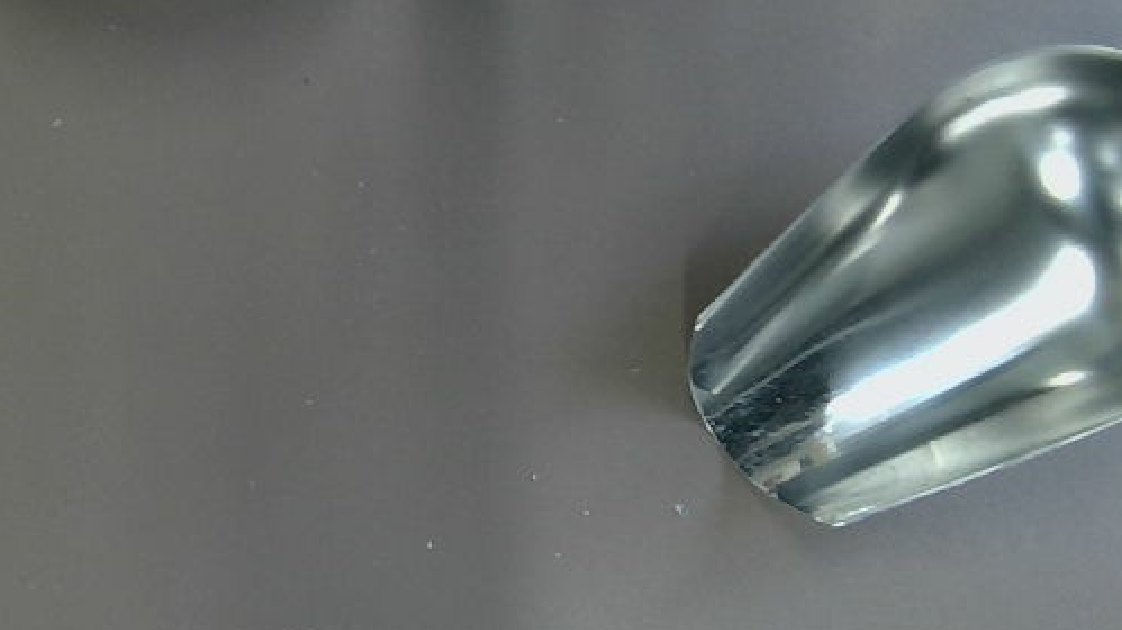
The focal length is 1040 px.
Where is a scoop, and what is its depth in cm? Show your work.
Position in the image: (1026, 266)
Endpoints: (924, 104), (1055, 446)
Size in pixels = sqrt((1055 - 924)**2 + (446 - 104)**2) = 366 px
Actual size ~ 9.6 cm
Distance from the camera = focal length * actual size / size in pixels = 1040 * 9.6 / 366 = 27.3 cm
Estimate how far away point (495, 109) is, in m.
0.309
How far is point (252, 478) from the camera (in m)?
0.314
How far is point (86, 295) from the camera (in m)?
0.317
